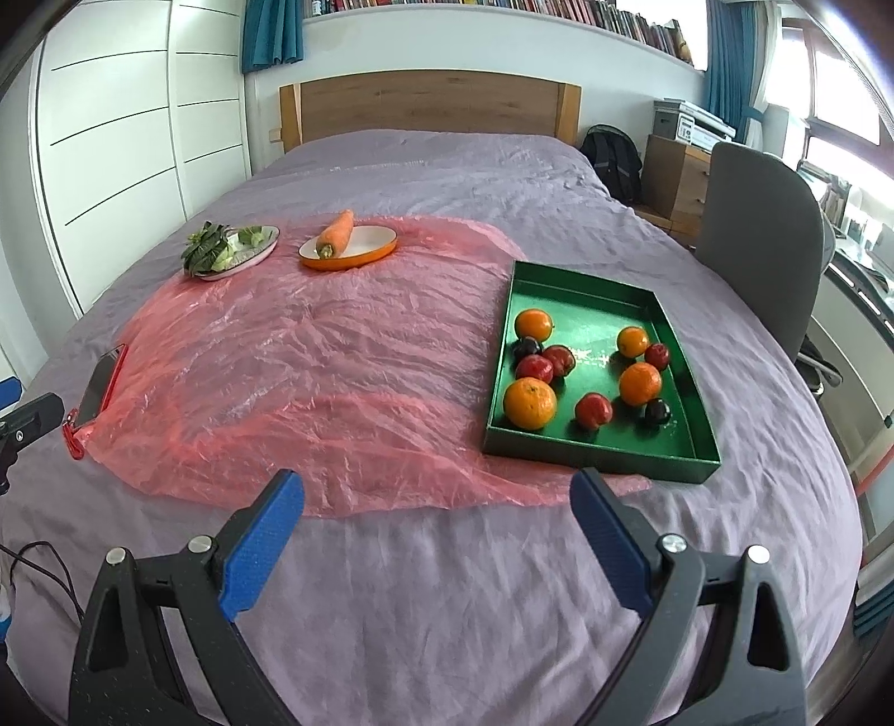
1. To put the green tray at (588, 308) dead centre, is aiming the camera a bit more to the left the correct fix? Format: JSON
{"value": "no"}
2. Split the photo with one vertical cut so the carrot and the larger orange at (529, 401) land in different parts: is the carrot in the left or right part? Format: JSON
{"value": "left"}
3. If the carrot slides left in the image, does the sideways gap between it and the red apple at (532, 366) get smaller? Format: JSON
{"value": "no"}
4. Applying a synthetic depth-of-field filter focused right near the lens, which would lose more detail, the carrot or the red apple? Format: JSON
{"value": "the carrot"}
5. If a robot cleared objects in order of distance from the camera, nearest first, would the carrot be cleared before the red apple? Format: JSON
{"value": "no"}
